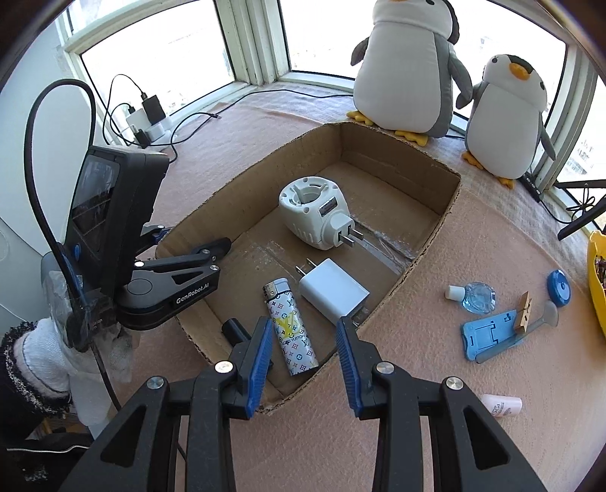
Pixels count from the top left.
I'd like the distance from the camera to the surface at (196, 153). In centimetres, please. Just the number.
36
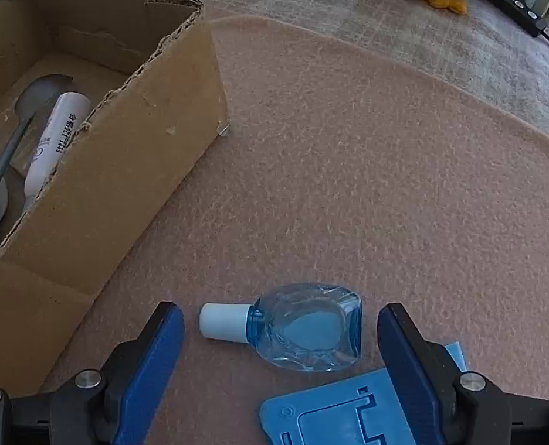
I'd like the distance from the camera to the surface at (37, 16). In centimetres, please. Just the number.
17
